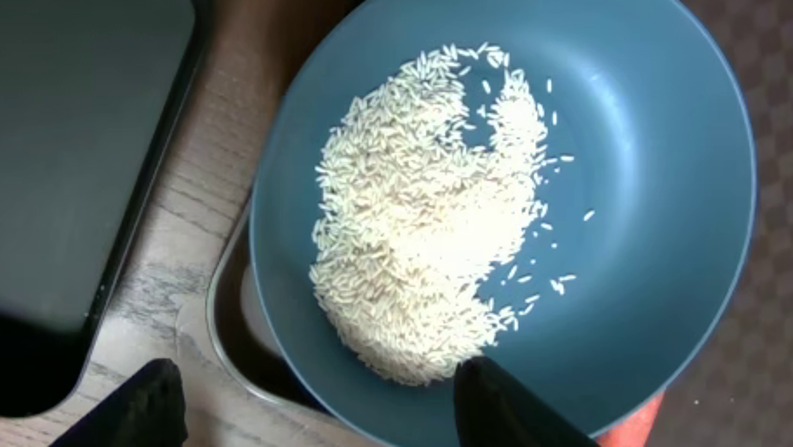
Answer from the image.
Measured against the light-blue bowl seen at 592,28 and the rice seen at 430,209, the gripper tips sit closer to the rice.
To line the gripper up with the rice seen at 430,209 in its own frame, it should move 1.9 inches right and 1.8 inches down.
